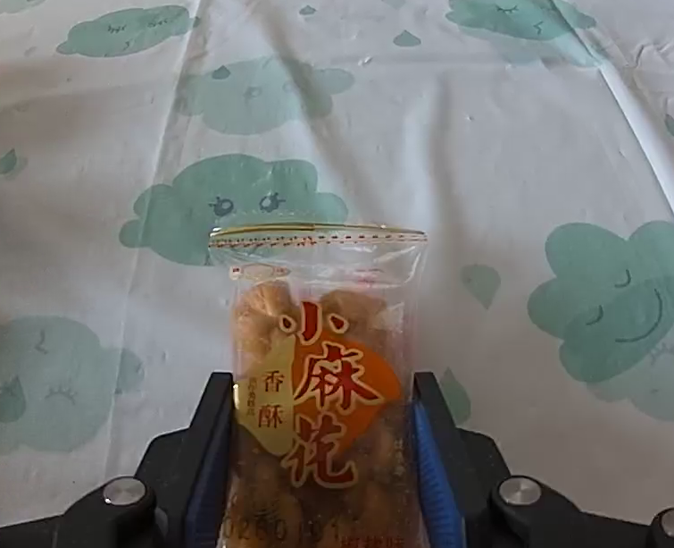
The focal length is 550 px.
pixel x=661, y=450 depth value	12 centimetres
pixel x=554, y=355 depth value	14 centimetres
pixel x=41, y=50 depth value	23 centimetres
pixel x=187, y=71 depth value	21 centimetres
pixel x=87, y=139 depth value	19 centimetres
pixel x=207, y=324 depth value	14 centimetres
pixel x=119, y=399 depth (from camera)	13 centimetres
